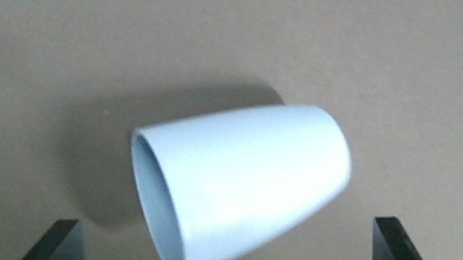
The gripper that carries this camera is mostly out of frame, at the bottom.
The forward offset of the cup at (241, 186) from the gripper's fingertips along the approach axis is 6.9 cm.
